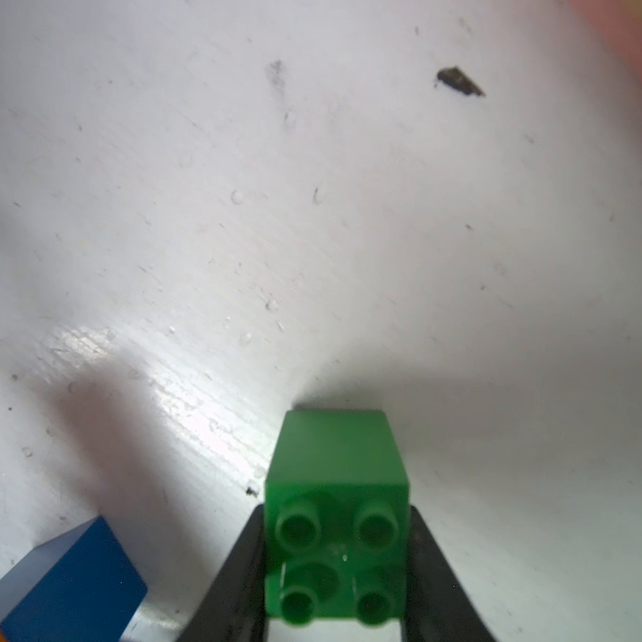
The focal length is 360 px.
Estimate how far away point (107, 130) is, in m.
0.102
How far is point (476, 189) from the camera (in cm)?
10.3
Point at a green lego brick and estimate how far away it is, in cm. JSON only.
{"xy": [335, 525], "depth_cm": 7.5}
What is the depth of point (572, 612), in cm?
12.6
